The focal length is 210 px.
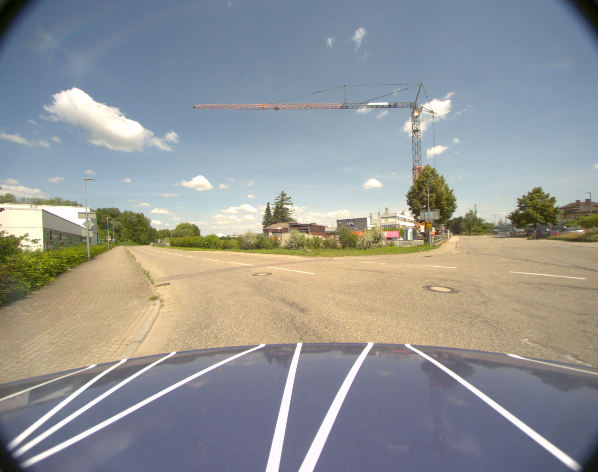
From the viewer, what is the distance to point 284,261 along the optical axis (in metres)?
14.9

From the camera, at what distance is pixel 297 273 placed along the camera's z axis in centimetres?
927

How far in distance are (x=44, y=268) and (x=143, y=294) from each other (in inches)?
161

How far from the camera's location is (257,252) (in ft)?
78.3

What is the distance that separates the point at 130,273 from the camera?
10574mm

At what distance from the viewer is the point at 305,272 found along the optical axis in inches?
366

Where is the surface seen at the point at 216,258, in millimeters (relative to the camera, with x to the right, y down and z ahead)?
(-7013, 1724, 17571)

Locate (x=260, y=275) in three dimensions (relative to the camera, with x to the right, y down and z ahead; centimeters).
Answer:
(-170, 158, 895)

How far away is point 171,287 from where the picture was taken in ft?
24.5

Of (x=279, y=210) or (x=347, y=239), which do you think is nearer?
(x=347, y=239)

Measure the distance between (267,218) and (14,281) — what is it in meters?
71.7

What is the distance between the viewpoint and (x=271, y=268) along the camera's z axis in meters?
11.2

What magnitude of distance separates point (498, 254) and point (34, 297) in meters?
22.5

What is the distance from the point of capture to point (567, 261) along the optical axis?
10.1 metres

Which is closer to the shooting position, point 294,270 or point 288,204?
point 294,270

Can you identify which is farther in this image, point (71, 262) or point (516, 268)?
point (71, 262)

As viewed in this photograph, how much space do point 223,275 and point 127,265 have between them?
9.90 meters

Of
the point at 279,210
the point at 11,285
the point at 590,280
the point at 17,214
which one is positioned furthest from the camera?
the point at 279,210

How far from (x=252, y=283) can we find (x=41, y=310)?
16.6 feet

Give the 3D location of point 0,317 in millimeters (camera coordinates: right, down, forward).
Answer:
(-6386, 1690, 4472)

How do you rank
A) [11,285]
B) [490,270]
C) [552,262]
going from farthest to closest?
[552,262] → [490,270] → [11,285]

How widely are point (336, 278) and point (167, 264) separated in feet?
41.2

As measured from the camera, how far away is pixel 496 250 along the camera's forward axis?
53.9 feet
